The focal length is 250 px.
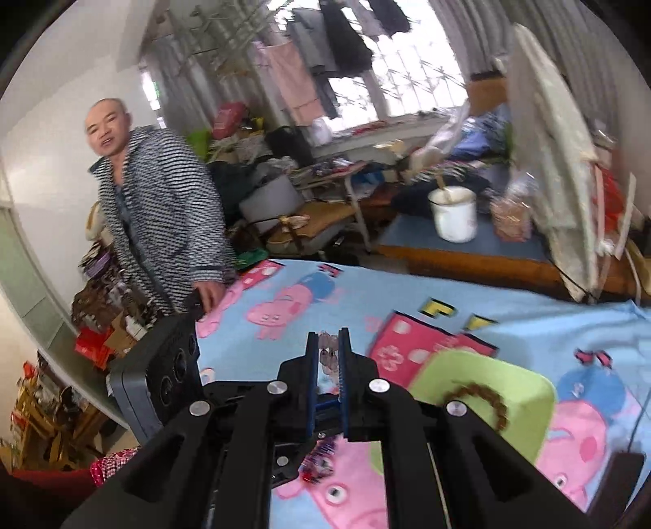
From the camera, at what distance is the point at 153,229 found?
625mm

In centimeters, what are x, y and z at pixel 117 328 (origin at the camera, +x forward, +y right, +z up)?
(128.6, -152.6, -37.1)

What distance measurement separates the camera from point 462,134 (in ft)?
3.527

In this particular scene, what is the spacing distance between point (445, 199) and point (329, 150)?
1.838 metres

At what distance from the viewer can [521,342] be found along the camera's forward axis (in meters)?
0.285

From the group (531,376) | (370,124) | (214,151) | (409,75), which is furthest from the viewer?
(214,151)

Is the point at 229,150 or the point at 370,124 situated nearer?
the point at 370,124

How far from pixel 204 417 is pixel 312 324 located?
447 mm

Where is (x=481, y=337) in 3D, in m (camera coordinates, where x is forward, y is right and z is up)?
(0.327, 0.236, -0.094)

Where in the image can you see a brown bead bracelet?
(484, 401)

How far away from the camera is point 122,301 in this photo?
1603 mm

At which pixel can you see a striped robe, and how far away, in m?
[159,220], 0.624 m

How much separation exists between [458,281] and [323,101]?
1452mm

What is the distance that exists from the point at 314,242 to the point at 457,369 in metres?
1.372

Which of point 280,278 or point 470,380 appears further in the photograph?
point 280,278

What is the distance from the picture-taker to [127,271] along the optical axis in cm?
63.2

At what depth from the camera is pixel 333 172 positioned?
1.765 m

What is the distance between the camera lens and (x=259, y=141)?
2.196 metres

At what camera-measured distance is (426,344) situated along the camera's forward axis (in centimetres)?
36.4
